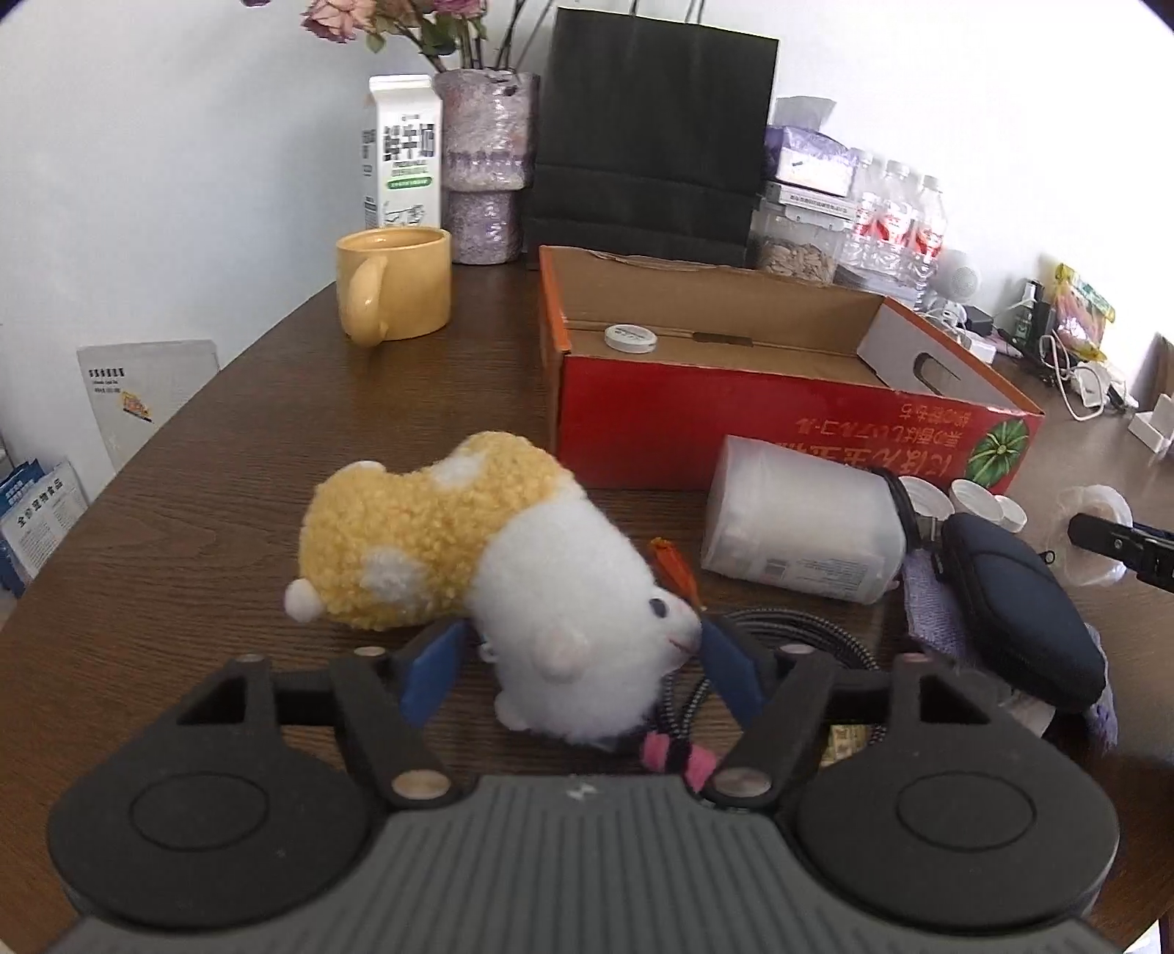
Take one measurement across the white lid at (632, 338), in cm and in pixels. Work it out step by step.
True span ≈ 4.1 cm
Edge pixels: (604, 335), (656, 342)
Apparent span = √((656 - 604)² + (342 - 335)²) = 52 px
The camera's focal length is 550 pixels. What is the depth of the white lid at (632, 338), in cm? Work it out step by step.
Depth = focal length · true span / apparent span = 550 · 4.1 / 52 = 43.4 cm
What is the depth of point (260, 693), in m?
0.076
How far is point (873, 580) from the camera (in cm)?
20.4
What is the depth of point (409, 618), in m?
0.164
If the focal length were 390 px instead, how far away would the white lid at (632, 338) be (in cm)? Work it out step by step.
Depth = focal length · true span / apparent span = 390 · 4.1 / 52 = 30.7 cm
